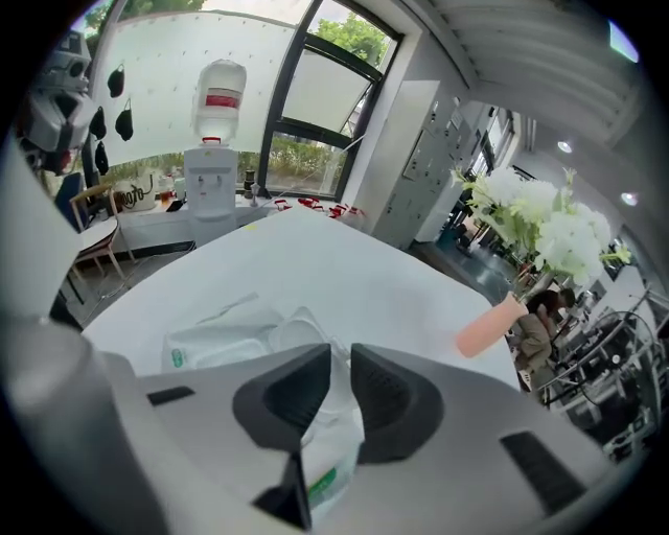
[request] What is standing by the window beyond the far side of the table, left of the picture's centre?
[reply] A white water dispenser
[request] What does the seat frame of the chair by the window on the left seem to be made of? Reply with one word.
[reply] Wood
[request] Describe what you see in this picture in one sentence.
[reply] Your gripper is over a white table holding white plastic packs and a pink vase of white flowers, in a room with a water dispenser by the windows and gym-like equipment off to the right.
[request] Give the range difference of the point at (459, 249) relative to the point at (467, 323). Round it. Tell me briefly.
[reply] 251 centimetres, approximately.
